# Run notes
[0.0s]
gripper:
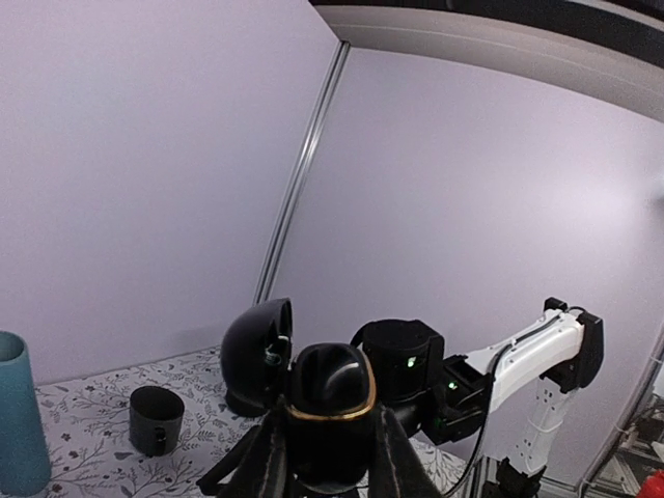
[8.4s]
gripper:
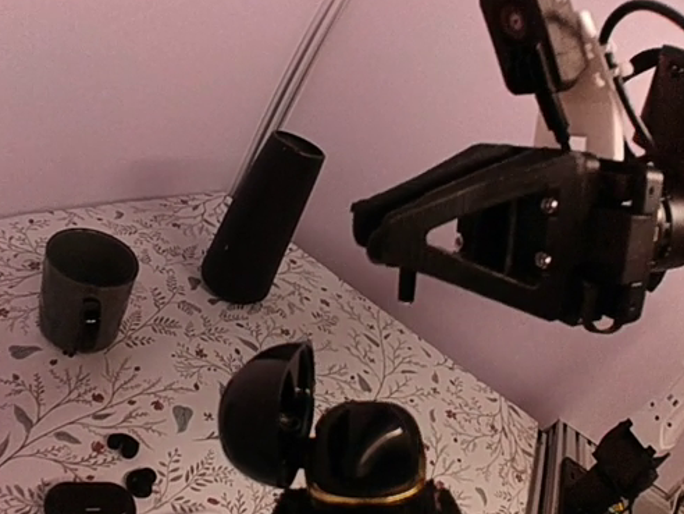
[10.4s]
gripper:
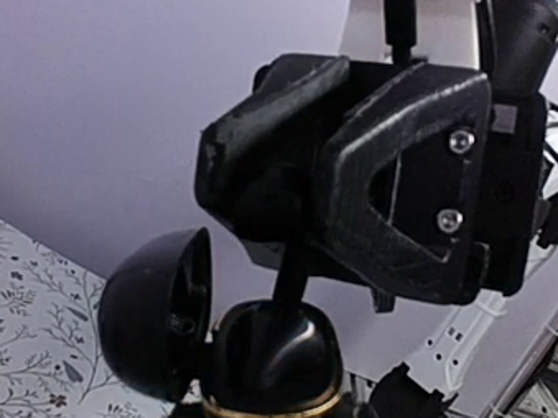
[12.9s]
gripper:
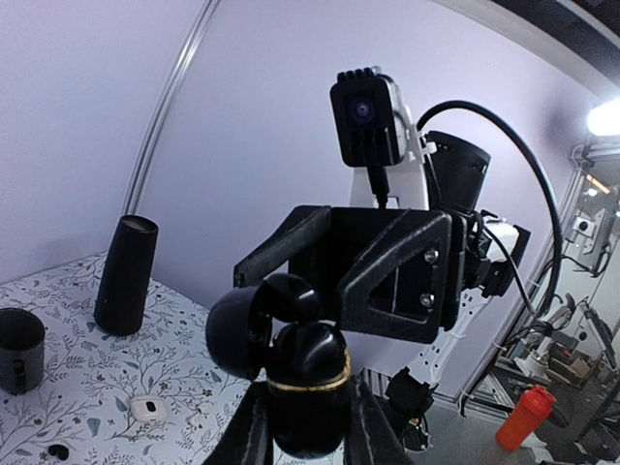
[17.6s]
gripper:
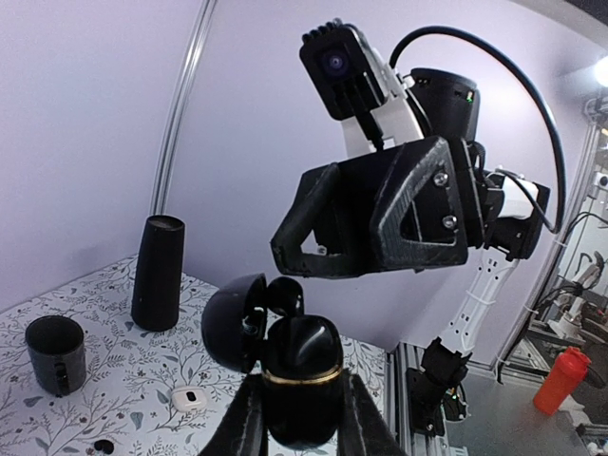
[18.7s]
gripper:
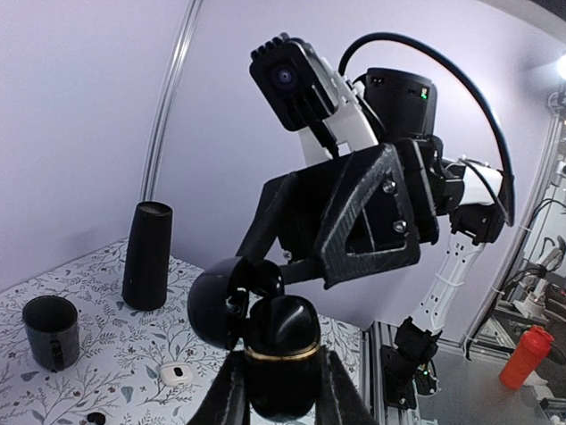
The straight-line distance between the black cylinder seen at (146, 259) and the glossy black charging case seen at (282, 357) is twenty-one inches.
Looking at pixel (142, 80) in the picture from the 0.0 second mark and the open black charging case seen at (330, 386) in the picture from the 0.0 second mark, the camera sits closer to the open black charging case seen at (330, 386) in the picture from the 0.0 second mark.
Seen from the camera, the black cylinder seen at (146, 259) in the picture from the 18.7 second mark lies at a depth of twenty-one inches.
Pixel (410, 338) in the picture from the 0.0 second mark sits eleven inches from the camera.
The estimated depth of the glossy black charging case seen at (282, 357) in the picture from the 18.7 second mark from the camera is three inches.
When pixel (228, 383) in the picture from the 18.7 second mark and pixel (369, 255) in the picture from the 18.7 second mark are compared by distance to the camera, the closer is pixel (228, 383) in the picture from the 18.7 second mark.
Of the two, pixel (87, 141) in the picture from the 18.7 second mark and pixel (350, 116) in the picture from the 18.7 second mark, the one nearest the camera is pixel (350, 116) in the picture from the 18.7 second mark.
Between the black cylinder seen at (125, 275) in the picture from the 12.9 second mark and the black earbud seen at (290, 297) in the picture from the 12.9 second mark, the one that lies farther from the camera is the black cylinder.
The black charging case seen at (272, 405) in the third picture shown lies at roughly three inches from the camera.
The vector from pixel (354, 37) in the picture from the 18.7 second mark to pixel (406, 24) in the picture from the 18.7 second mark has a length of five inches.
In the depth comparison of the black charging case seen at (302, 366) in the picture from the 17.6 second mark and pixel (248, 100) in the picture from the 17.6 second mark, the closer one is the black charging case seen at (302, 366) in the picture from the 17.6 second mark.
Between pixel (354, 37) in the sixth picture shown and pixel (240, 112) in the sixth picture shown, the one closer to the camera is pixel (354, 37) in the sixth picture shown.
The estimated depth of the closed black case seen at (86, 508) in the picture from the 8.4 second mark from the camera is ten inches.
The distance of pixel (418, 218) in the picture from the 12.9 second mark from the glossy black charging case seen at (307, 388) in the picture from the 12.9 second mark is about four inches.
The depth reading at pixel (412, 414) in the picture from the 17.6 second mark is twenty inches.
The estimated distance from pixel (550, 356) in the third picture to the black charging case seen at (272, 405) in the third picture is thirty-three inches.
